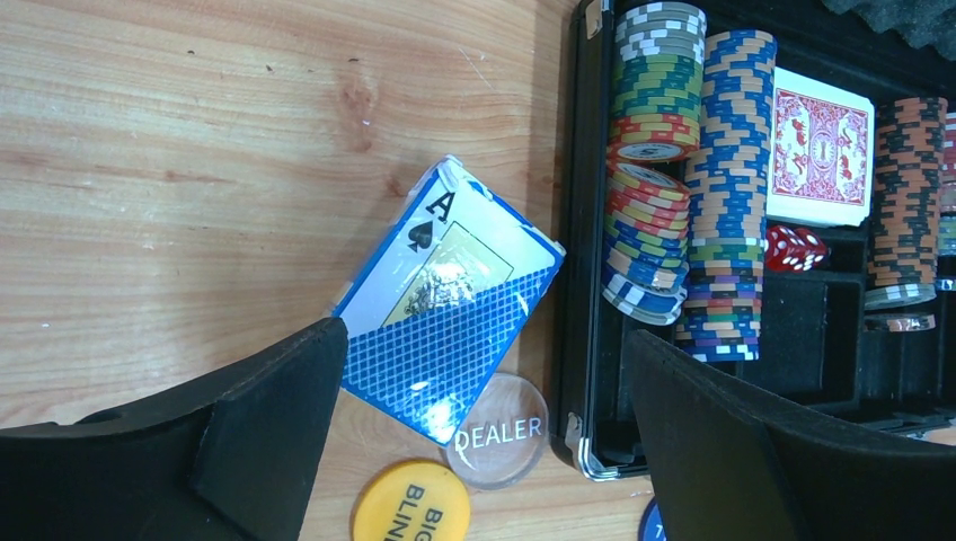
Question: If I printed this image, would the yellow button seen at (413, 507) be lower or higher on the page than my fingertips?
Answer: Lower

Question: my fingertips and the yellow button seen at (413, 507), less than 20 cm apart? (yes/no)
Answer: Yes

